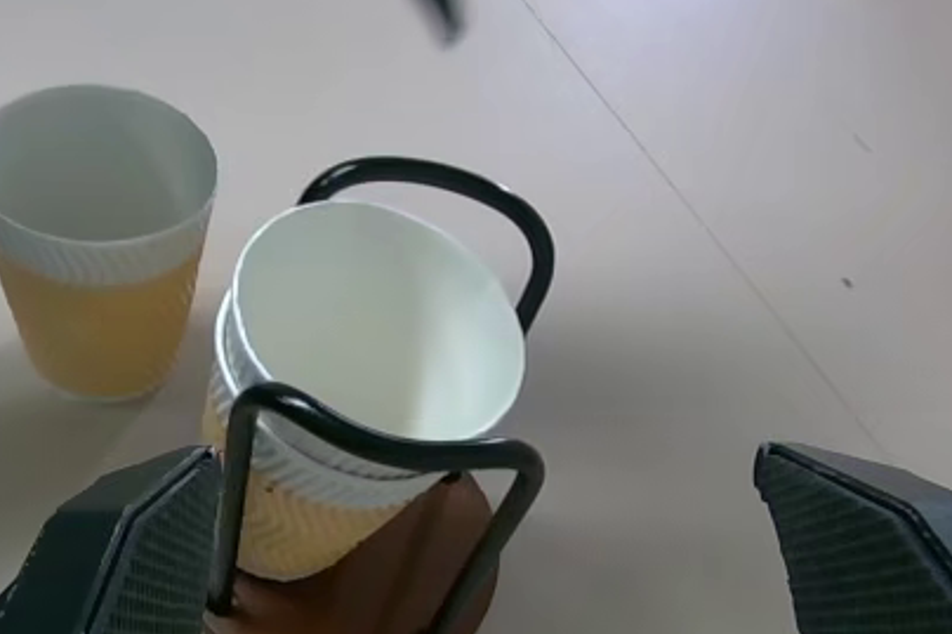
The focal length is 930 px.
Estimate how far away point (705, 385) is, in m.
0.389
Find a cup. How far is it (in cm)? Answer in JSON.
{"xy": [86, 177], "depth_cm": 29.5}
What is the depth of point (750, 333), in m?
0.414
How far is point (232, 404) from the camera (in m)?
0.220
